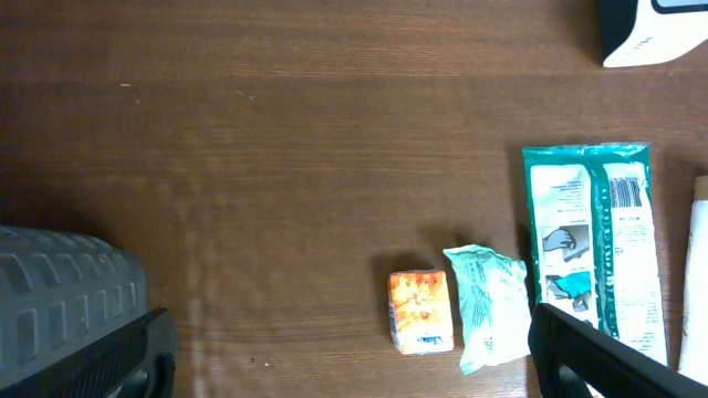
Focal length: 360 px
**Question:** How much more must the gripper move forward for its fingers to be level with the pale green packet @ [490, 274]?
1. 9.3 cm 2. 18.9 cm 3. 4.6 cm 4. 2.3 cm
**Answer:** 2.

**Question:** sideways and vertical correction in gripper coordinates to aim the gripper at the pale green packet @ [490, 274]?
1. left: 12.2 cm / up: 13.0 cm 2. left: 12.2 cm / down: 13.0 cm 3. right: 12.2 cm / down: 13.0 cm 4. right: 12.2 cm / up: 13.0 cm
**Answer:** 3.

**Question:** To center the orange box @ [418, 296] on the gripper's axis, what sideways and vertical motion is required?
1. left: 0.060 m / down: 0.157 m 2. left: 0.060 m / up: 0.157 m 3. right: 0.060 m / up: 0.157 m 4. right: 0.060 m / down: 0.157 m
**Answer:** 4.

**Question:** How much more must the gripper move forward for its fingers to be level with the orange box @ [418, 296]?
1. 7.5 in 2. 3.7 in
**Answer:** 1.

